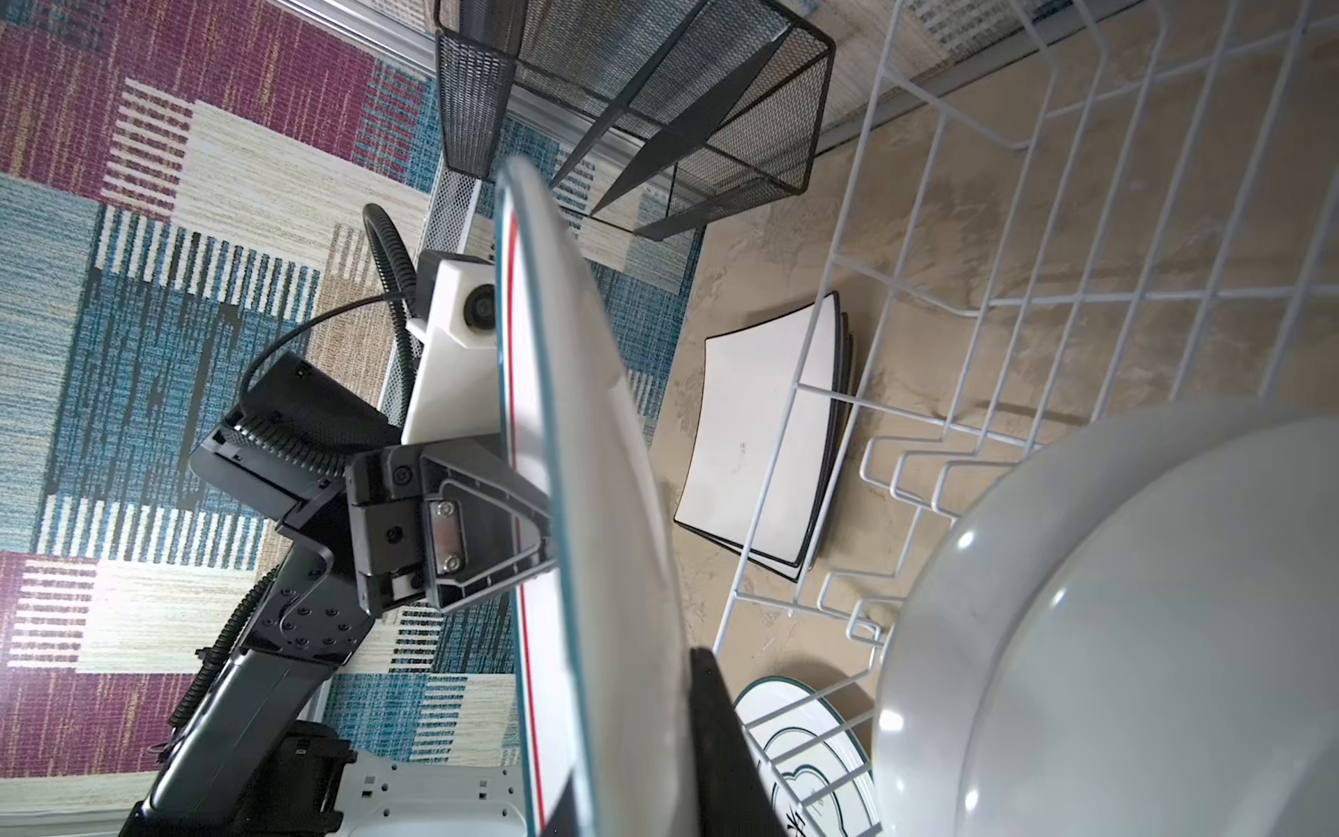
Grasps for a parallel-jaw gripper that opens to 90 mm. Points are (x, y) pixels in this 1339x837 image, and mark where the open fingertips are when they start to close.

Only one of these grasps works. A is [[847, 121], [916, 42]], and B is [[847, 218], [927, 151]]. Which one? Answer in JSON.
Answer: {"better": "B", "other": "misses"}

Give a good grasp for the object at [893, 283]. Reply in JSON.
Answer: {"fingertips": [[856, 208], [914, 188]]}

